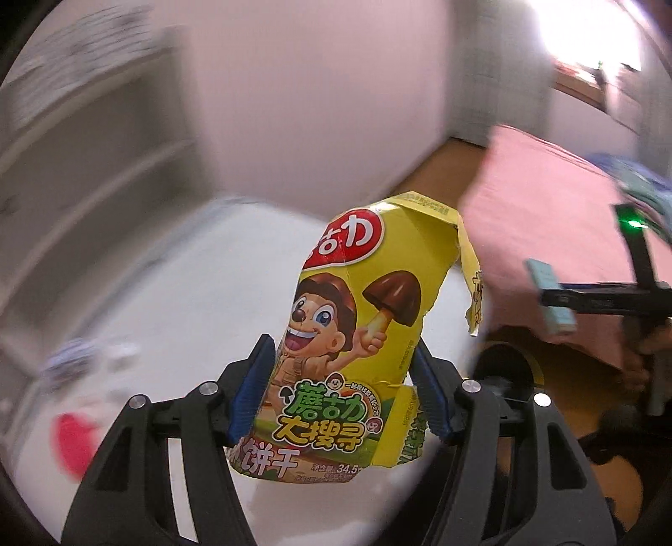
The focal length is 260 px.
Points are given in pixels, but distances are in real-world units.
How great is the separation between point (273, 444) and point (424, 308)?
0.08 meters

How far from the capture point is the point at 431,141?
1.87 meters

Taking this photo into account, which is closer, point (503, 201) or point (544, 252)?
point (544, 252)

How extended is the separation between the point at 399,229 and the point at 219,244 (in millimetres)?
299

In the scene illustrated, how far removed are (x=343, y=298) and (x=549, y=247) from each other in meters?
0.84

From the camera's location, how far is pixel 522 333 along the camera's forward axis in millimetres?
853

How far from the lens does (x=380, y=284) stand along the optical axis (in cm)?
9.3

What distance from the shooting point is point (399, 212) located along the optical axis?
0.10 meters

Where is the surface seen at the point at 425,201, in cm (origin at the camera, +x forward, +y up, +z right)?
(9.8, 2.9, 3.6)

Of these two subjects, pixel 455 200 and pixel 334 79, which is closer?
pixel 334 79

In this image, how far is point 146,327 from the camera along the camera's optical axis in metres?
0.24

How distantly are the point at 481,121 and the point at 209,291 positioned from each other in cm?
296.2

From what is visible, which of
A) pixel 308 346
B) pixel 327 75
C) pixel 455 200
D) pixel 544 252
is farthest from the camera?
pixel 455 200

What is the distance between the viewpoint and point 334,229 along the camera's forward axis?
0.10 metres

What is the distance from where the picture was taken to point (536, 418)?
5.1 cm

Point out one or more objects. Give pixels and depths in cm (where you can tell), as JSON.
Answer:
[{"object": "torn yellow biscuit box", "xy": [356, 302], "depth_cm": 9.2}, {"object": "red lid", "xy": [71, 436]}, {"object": "crumpled blue-white wrapper", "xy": [71, 357]}]

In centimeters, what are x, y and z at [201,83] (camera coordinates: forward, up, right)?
(40.0, 42.4, -30.4)

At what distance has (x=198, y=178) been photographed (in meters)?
0.41
